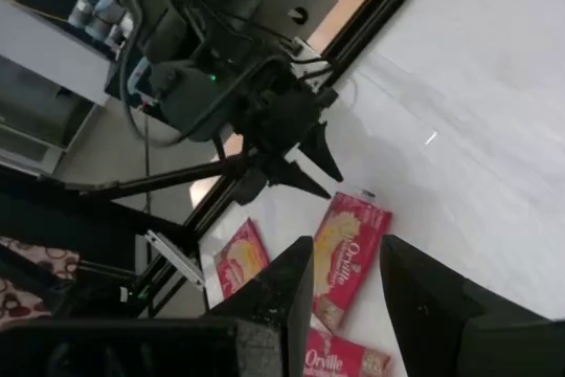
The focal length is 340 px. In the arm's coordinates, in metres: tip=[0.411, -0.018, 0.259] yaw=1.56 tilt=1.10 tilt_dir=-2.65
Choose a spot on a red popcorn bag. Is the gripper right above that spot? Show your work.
Red popcorn bag: pixel (356, 221)
Spot straight below the gripper: (544, 333)
Gap right in the image ≈ -0.163 m
Gap up in the image ≈ 0.147 m
Image right, in the arm's axes = (cos(yaw), sin(yaw)) = (cos(1.56), sin(1.56)) = (0.011, 1.000)
Image up, in the arm's axes = (-sin(yaw), cos(yaw)) = (-1.000, 0.011)
Move = gap right · image right + gap up · image up = -0.163 · (0.011, 1.000) + 0.147 · (-1.000, 0.011) = (-0.149, -0.161) m
New position = tip + move = (0.411, -0.018) + (-0.149, -0.161) = (0.262, -0.179) m
Distance to move = √((-0.149)² + (-0.161)²) = 0.219 m
Lined up (within 0.02 m)? 0.219 ≥ 0.02, so no
